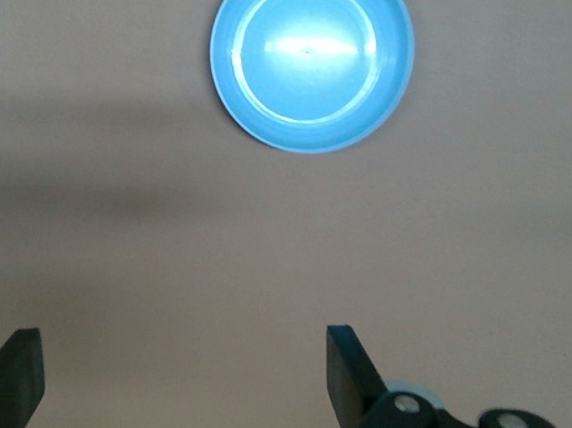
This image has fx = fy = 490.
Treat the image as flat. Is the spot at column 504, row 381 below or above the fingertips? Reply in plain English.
In the image, the spot at column 504, row 381 is below the fingertips.
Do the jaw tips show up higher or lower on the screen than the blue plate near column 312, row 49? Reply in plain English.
In the photo, the jaw tips appear lower than the blue plate near column 312, row 49.
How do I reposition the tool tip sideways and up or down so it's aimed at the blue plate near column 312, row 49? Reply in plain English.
Shift 11.0cm to the right and 13.1cm up.
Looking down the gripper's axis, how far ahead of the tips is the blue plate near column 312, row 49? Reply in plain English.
33.9cm more.
